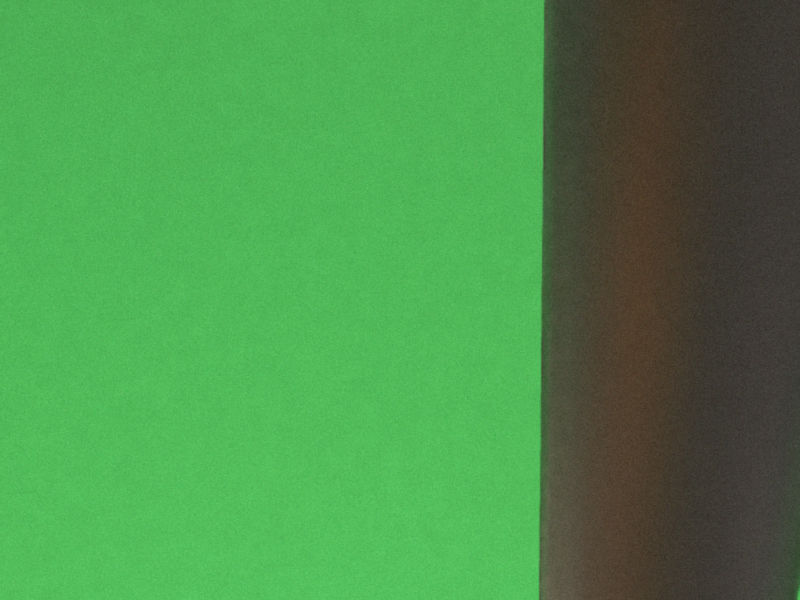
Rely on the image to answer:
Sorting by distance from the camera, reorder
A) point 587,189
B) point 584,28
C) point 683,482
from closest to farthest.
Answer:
point 584,28
point 587,189
point 683,482

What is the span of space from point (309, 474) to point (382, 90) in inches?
30.75

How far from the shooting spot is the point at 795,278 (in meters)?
0.375

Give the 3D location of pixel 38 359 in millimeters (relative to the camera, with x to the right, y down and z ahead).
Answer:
(-439, 72, 2012)

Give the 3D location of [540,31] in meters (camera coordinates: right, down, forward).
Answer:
(0.227, -0.433, 2.672)

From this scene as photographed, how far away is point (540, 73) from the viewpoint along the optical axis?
8.478ft

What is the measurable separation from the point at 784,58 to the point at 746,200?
0.115ft

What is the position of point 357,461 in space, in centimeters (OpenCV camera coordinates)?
(-5.0, 19.0, 194.8)

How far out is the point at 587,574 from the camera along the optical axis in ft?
1.482

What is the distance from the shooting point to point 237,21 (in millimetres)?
2596

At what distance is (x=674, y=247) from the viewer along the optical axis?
366 millimetres

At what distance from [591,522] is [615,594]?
2.6cm

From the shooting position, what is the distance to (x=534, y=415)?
203.6 cm

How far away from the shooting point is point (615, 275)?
38.0 cm

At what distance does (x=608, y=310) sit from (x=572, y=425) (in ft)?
0.155

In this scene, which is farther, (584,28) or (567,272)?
(567,272)

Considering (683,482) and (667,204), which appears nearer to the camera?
(667,204)

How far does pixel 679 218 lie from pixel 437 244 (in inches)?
74.57

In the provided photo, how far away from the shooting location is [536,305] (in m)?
2.185

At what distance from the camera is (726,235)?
36.2 cm

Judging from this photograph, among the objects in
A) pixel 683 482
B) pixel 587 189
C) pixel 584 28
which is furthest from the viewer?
pixel 683 482

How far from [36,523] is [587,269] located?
1531 millimetres
